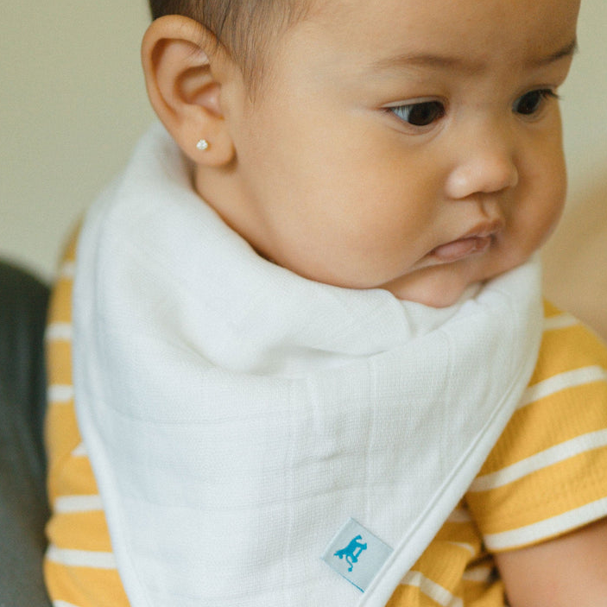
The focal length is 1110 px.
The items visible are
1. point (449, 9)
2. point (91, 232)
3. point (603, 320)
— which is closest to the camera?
point (449, 9)

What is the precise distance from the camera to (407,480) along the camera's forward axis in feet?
2.17

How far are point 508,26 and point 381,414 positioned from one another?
0.76 feet

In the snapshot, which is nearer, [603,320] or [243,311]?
[243,311]

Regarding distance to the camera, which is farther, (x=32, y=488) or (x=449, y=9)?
(x=32, y=488)

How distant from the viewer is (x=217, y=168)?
76cm

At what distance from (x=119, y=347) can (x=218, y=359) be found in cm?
6

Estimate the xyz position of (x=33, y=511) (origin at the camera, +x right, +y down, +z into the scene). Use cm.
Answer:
(-20, 15, 82)

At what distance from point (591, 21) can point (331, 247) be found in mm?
1735

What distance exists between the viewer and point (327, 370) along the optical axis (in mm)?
663

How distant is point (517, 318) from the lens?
687 mm

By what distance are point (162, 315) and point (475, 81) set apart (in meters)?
0.24

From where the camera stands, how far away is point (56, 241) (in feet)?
8.30

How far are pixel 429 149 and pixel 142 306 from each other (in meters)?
0.21

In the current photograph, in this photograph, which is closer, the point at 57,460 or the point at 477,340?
the point at 477,340

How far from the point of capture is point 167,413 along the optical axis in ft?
2.19

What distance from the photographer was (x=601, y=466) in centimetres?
68

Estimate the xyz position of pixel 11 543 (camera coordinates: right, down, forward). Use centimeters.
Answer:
(-20, 16, 76)

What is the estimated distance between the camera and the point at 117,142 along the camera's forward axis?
2.46m

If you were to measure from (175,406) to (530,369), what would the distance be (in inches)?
8.7

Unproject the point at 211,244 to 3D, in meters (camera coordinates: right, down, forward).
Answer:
(-0.06, -0.04, 0.72)

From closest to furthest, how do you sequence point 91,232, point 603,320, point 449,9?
point 449,9, point 91,232, point 603,320

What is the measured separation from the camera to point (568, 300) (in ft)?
7.32
